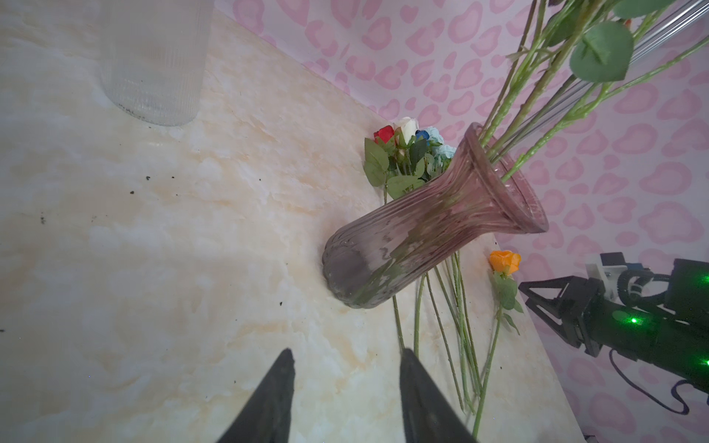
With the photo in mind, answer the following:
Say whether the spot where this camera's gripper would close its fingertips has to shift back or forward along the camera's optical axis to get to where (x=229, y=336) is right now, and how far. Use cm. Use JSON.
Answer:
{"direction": "forward", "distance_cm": 12.5}

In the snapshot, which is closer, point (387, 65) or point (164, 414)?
point (164, 414)

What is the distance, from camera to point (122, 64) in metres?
0.224

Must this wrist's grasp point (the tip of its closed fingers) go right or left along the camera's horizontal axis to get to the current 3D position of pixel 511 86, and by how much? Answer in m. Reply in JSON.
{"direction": "right", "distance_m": 0.132}

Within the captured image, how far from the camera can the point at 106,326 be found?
0.581 feet

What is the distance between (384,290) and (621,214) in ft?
2.315

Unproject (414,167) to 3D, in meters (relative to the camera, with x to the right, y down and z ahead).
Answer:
(0.151, -0.111, 0.541)

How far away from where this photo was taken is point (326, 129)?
46.6 cm

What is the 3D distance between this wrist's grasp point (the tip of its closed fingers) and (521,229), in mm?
159

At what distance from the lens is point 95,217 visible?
0.201 meters

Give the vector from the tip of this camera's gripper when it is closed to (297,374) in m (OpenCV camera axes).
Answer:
(-0.045, 0.087, 0.144)

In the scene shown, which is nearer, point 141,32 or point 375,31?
point 141,32

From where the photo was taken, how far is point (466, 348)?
1.352ft

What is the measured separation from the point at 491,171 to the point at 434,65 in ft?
1.812

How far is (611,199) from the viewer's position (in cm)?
61.2

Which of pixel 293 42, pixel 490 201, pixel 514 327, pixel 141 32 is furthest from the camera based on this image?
pixel 514 327

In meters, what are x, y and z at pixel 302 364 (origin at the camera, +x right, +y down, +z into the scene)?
(-0.042, 0.133, 0.246)

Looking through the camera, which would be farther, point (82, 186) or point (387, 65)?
point (387, 65)

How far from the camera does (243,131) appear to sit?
339mm

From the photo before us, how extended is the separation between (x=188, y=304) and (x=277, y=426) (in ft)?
0.589

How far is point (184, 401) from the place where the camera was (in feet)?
0.602

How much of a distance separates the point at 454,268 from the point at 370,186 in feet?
0.754

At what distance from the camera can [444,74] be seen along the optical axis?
0.620 meters

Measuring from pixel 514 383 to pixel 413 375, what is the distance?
53.4 cm

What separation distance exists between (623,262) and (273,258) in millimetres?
509

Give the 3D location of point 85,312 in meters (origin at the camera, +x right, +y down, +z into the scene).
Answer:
(-0.182, 0.060, 0.174)

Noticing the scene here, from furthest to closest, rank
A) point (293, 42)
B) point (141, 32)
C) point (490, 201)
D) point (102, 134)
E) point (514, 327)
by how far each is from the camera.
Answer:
1. point (514, 327)
2. point (293, 42)
3. point (102, 134)
4. point (141, 32)
5. point (490, 201)
